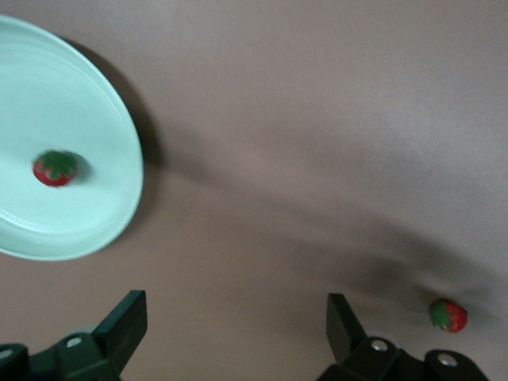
Dragging the strawberry near x=53, y=167 to the left in the image: away from the centre or toward the centre? away from the centre
Of the right or left border of the picture, which does the strawberry near x=53, y=167 sit nearer to? left
On which side should I place a label so it sits over the pale mint-green round plate near x=59, y=105, right or left? left
